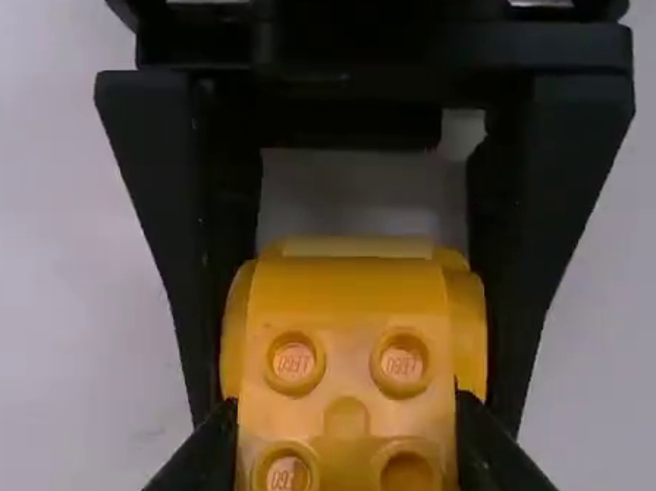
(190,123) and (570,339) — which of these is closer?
(190,123)

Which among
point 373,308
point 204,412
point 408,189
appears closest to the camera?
point 373,308

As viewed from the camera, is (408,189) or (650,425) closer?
(650,425)

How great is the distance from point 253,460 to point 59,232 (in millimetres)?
115

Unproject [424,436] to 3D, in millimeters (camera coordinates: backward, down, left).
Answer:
(-82, 27, -14)

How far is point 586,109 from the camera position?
0.317 ft

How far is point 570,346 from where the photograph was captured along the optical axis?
0.467 ft

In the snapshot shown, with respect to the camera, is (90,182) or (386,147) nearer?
(386,147)

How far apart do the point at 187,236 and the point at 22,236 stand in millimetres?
86

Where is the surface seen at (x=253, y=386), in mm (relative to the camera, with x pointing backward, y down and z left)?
(-87, 21, 11)

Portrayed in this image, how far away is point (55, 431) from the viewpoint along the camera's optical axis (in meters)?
0.146

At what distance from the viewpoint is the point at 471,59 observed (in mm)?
98

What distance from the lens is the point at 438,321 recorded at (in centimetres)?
9.0

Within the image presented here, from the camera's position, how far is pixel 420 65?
99mm

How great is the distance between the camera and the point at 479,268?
0.449ft

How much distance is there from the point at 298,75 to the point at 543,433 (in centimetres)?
9.9

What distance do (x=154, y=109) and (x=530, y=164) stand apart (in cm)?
6.8

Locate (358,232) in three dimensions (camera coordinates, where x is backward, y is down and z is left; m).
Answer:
(-0.160, -0.004, -0.009)

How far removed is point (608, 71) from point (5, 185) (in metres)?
0.170

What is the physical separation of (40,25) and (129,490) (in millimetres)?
163

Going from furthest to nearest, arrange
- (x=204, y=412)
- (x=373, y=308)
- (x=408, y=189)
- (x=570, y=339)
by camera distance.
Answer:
(x=408, y=189) > (x=570, y=339) > (x=204, y=412) > (x=373, y=308)

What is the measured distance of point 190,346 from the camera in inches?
4.63

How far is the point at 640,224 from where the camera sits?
154mm
